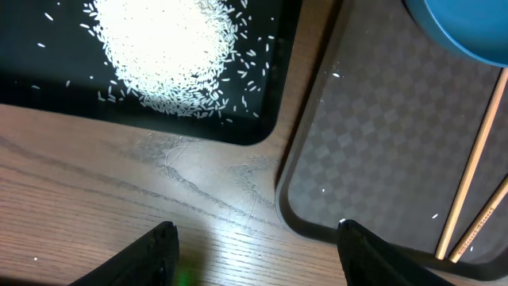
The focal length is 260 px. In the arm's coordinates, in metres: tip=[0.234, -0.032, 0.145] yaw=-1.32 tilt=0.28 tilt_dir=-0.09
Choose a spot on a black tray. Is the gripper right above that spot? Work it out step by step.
Black tray: at (48, 90)
Spot straight below the gripper: (239, 146)
Gap right in the picture ≈ -0.167 m
Gap up in the picture ≈ 0.052 m
Picture right, in the arm's axes = (cos(yaw), sin(yaw)) = (cos(-1.32), sin(-1.32)) = (0.248, -0.969)
Picture up, in the arm's axes = (-sin(yaw), cos(yaw)) = (0.969, 0.248)
Move = gap right · picture right + gap up · picture up = -0.167 · (0.248, -0.969) + 0.052 · (0.969, 0.248) = (0.009, 0.175) m
New position = tip + move = (0.234, -0.032) + (0.009, 0.175) = (0.243, 0.143) m
Distance to move = √(0.009² + 0.175²) = 0.175 m
Lined up (within 0.02 m)? 0.175 ≥ 0.02, so no
